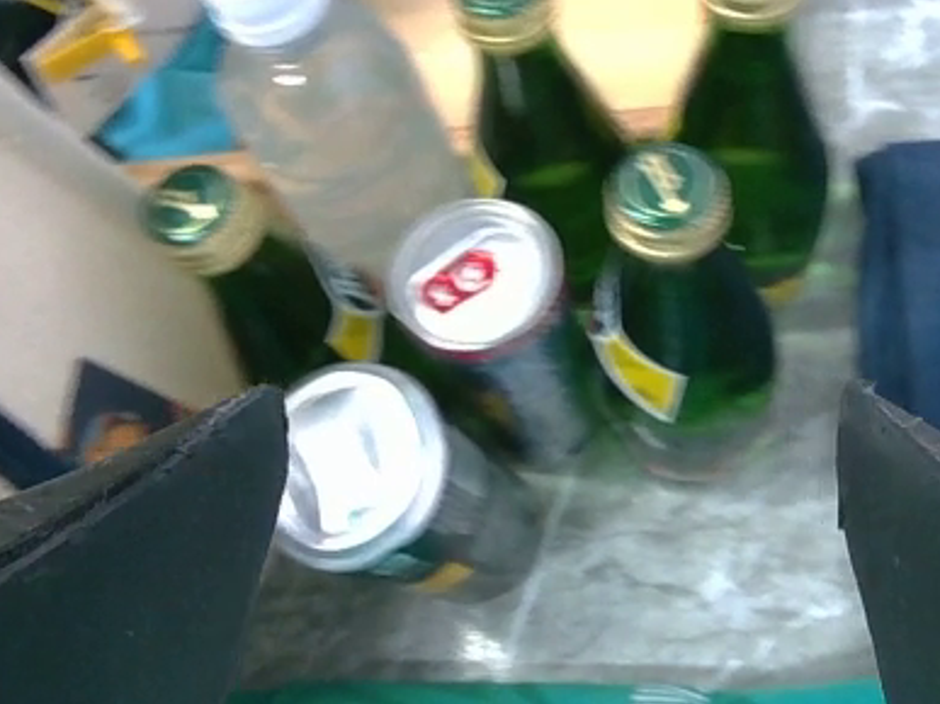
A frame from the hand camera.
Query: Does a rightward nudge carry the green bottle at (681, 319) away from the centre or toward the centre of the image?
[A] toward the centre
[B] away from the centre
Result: B
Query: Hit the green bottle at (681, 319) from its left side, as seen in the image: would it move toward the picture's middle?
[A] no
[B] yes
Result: A
